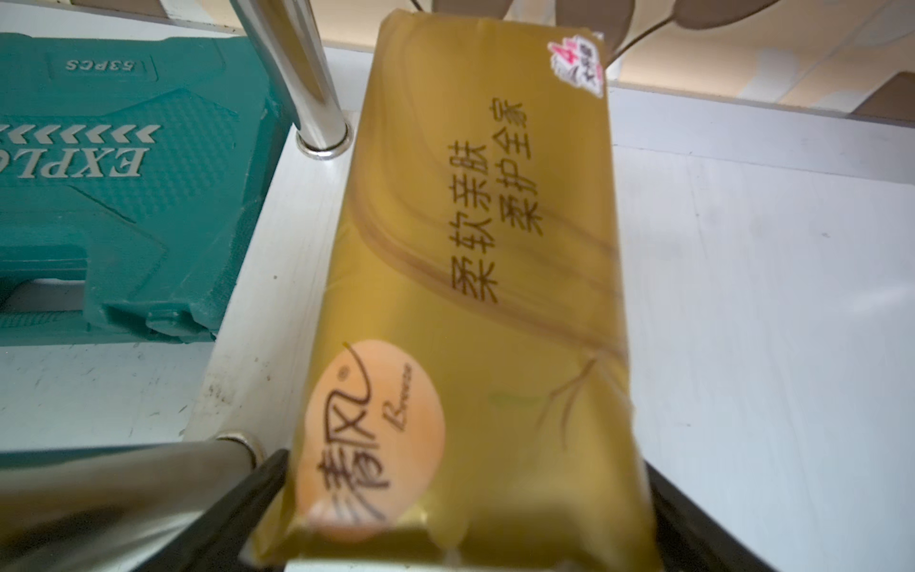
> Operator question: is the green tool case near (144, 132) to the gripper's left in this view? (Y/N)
Y
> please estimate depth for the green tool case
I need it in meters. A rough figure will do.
0.18 metres, roughly.
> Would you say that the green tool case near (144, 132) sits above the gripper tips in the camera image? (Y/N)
Y.
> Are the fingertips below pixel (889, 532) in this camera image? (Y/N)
N.
